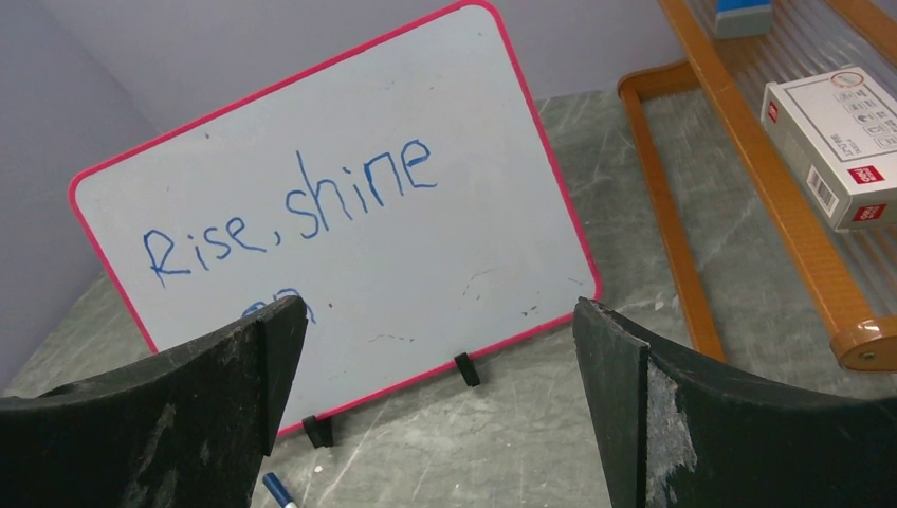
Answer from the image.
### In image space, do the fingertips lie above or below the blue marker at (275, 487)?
above

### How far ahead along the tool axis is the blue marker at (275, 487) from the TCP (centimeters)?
roughly 2.5cm

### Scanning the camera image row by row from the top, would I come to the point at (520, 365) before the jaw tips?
no

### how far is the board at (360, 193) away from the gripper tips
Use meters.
roughly 0.283m

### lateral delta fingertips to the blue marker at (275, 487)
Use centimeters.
16.7cm left

